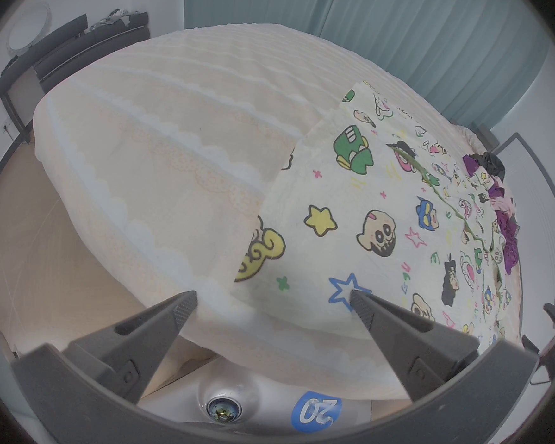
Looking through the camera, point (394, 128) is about 0.216 metres away.
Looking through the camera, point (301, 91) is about 0.197 metres away.
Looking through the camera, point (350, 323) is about 0.090 metres away.
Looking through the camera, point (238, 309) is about 0.084 metres away.
